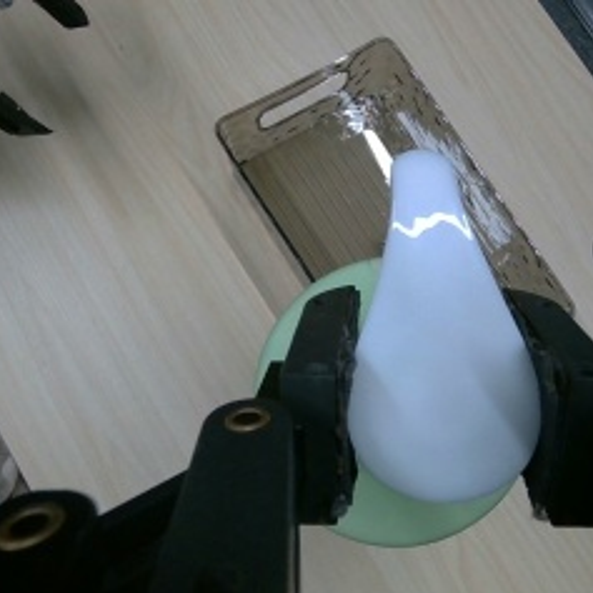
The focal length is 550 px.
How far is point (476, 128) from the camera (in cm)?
50.2
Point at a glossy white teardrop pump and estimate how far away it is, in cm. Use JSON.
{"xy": [444, 396], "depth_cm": 8.7}
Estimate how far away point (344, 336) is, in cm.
8.9
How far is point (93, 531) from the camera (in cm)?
5.9
